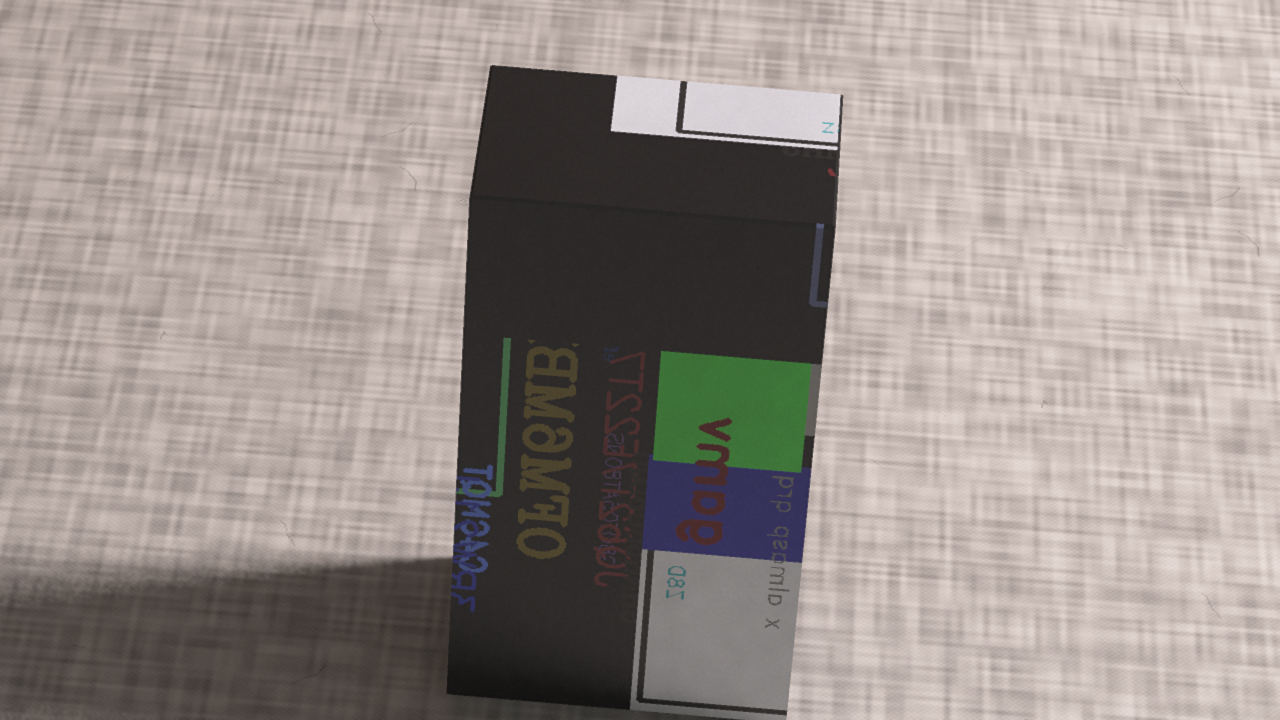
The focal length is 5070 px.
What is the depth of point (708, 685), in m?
1.34
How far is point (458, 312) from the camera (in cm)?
148.7
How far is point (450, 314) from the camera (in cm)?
148.6
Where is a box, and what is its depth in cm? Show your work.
Position in the image: (639, 390)
Opposite edges: (610, 707), (663, 79)
Size in the image = sqrt((663 - 610)^2 + (707 - 79)^2) = 630 px
Actual size: about 17.3 cm
Depth = focal length * actual size / size in the image = 5070 * 17.3 / 630 = 139.2 cm
